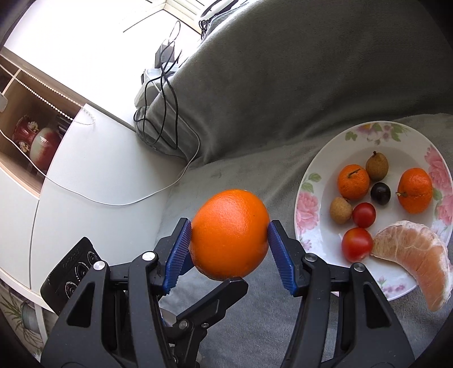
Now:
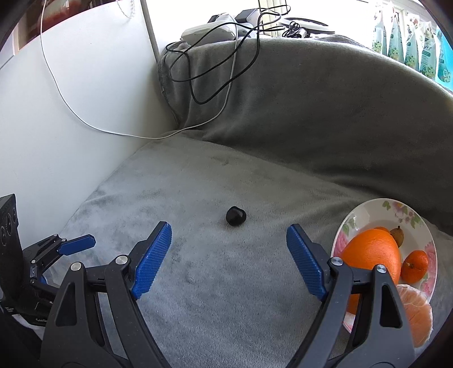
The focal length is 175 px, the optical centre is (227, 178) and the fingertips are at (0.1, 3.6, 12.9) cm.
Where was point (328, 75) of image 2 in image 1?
[221, 71]
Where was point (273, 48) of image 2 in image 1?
[179, 83]
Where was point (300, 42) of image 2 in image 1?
[186, 65]
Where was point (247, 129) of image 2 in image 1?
[219, 142]
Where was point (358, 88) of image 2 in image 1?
[246, 59]
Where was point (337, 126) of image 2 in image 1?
[266, 97]
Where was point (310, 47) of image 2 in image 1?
[193, 64]
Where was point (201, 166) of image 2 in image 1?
[207, 187]
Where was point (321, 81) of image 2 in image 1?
[221, 79]
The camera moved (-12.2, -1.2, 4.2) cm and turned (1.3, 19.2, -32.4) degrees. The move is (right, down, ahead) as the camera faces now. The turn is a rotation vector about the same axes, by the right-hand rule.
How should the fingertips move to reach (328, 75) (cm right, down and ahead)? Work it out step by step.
In image 1: (221, 71)
Lens distortion: too large to triangulate
Depth by eye: about 16.4 cm
Right of the camera: about 12.7 cm
Down from the camera: about -13.0 cm
Offset = (right, down, depth) - fingertips = (12.7, -13.0, 16.4) - (0.1, 3.6, 12.9) = (12.6, -16.6, 3.5) cm
Between the fingers? no
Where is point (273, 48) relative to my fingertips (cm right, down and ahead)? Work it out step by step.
In image 1: (179, 83)
Lens distortion: too large to triangulate
Depth by eye: about 18.4 cm
Right of the camera: about 6.3 cm
Down from the camera: about -17.8 cm
Offset = (right, down, depth) - fingertips = (6.3, -17.8, 18.4) - (0.1, 3.6, 12.9) = (6.2, -21.4, 5.5) cm
Between the fingers? no
